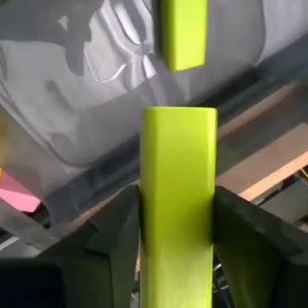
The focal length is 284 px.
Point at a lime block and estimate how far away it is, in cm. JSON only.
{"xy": [178, 190], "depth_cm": 9.2}
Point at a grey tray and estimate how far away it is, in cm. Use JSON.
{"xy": [119, 133], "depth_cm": 21.4}
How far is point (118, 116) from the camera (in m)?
0.205
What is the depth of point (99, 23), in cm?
16.4
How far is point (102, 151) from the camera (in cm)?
21.7
